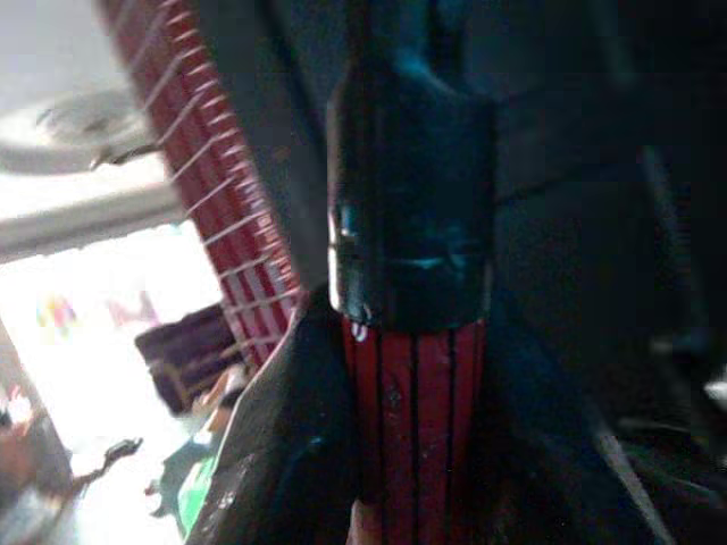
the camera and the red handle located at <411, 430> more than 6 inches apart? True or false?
false
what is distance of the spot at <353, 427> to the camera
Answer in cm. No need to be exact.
6
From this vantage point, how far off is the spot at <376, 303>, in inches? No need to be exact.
2
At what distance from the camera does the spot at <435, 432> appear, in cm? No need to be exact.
6
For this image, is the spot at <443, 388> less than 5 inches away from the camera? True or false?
true
